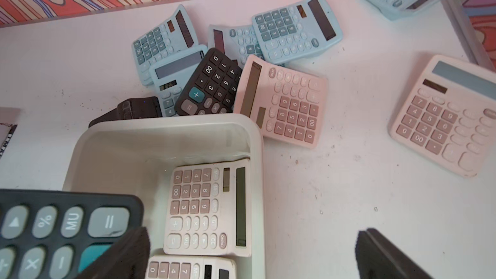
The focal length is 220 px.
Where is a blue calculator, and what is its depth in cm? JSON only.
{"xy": [298, 29], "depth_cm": 41.5}
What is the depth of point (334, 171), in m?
0.340
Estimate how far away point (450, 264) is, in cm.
28.2
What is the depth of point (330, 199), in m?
0.327
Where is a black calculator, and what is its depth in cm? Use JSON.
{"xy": [32, 236], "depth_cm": 14.4}
